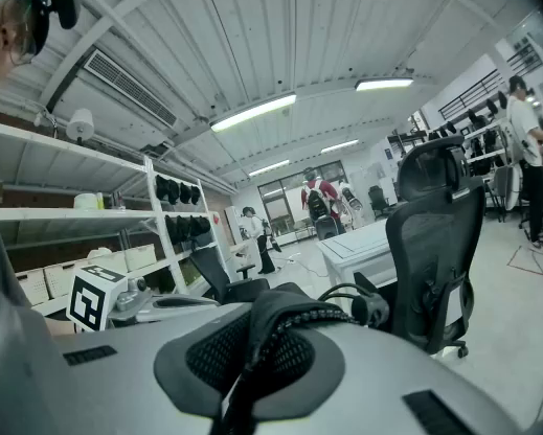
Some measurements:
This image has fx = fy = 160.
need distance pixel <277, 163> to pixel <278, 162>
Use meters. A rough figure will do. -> About 0.06 meters
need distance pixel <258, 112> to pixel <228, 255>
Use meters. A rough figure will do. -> About 2.28 meters
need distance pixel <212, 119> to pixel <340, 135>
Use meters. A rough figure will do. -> About 3.55 meters
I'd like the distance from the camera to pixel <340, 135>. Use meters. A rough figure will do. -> About 4.13 meters
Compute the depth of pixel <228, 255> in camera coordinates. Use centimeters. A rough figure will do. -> About 261 centimeters
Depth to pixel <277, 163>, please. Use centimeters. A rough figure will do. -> About 457 centimeters
